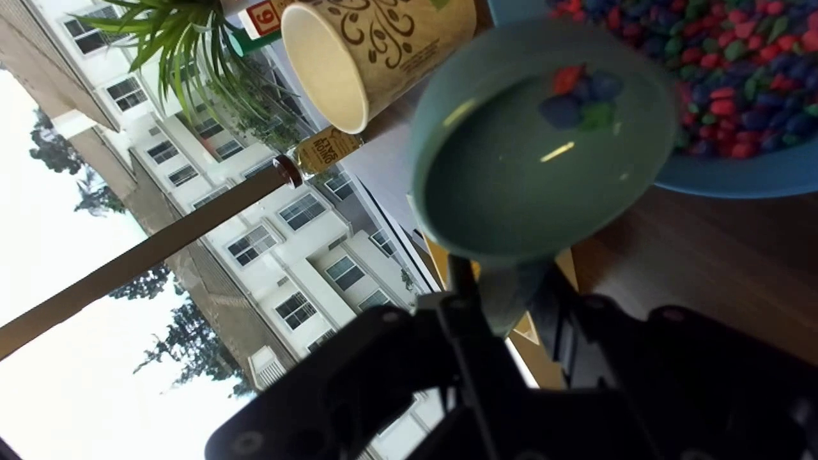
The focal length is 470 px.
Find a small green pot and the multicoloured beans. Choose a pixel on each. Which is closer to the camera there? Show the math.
Small green pot: at (523, 184), depth ≈ 12.8 cm
Multicoloured beans: at (747, 83), depth ≈ 17.6 cm
Compare the depths: 12.8 < 17.6
Answer: small green pot
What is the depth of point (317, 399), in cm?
9.0
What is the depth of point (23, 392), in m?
3.170
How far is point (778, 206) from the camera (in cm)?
24.3
